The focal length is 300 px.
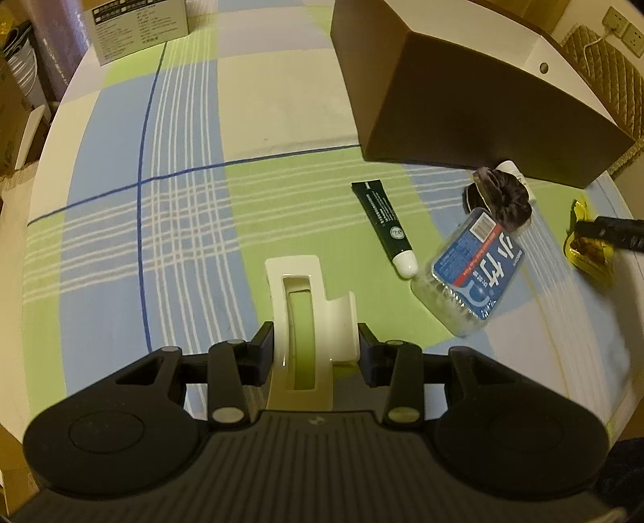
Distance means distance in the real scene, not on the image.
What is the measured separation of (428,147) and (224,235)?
0.176 m

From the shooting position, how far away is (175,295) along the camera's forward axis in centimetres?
17.5

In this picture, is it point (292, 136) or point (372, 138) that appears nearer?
point (372, 138)

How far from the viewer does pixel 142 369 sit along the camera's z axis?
78mm

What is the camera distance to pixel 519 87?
15.7 cm

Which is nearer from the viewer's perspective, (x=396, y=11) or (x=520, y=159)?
(x=520, y=159)

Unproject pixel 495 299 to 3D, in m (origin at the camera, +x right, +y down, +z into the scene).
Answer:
(0.115, 0.027, 0.167)

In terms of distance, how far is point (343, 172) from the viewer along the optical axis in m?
0.231

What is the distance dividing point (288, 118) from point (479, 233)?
0.609 ft

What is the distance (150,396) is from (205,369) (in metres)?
0.031

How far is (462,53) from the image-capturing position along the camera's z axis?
0.139 meters

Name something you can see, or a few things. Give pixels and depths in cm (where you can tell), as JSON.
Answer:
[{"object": "dark green tube", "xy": [382, 219], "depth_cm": 20.4}, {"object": "box", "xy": [462, 108], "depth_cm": 18.3}, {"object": "packet", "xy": [587, 253]}, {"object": "blue label", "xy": [475, 274], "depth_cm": 17.2}, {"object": "printed carton", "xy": [136, 31], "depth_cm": 25.0}, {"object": "dark scrunchie", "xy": [502, 197], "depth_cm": 21.3}]

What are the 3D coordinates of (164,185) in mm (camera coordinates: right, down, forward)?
(-118, -55, 206)

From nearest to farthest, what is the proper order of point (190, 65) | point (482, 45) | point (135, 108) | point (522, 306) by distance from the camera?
1. point (522, 306)
2. point (135, 108)
3. point (190, 65)
4. point (482, 45)

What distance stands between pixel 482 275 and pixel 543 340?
0.100m

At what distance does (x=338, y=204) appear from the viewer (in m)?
0.218

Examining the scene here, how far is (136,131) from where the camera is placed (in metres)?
0.224

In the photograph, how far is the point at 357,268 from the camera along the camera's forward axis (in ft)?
0.650
